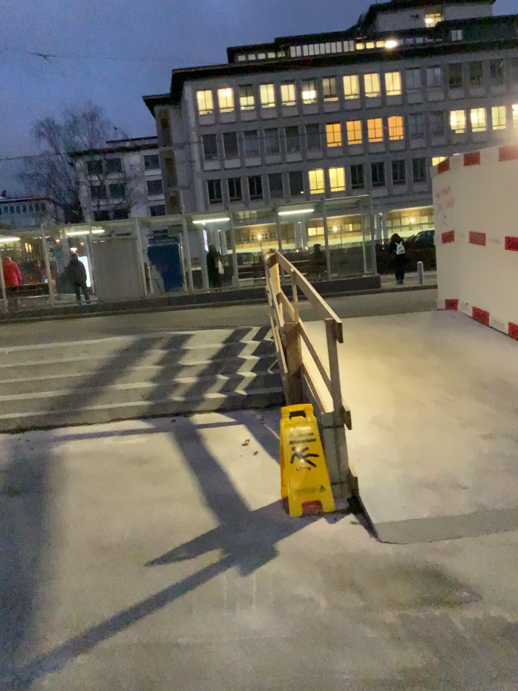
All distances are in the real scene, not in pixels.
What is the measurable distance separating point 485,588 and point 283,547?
3.31 ft

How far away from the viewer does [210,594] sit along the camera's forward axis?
2641 millimetres

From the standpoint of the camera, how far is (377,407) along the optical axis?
482cm

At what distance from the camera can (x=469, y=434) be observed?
4090mm

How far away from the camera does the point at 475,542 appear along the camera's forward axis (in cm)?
285

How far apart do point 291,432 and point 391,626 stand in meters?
1.43

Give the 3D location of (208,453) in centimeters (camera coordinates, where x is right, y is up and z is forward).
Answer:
(-43, -100, 493)

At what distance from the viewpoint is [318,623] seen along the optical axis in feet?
7.73

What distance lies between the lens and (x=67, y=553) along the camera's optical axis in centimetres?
316

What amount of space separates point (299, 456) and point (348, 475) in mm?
310

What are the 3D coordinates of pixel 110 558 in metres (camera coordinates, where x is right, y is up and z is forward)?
(-0.79, -1.18, 3.06)

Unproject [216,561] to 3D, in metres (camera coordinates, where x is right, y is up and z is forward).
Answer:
(-0.22, -1.15, 2.94)

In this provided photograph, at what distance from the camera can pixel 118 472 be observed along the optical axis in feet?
15.0

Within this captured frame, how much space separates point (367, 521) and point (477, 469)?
902 millimetres

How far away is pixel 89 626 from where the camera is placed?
247cm

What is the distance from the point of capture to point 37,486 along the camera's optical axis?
14.5 ft
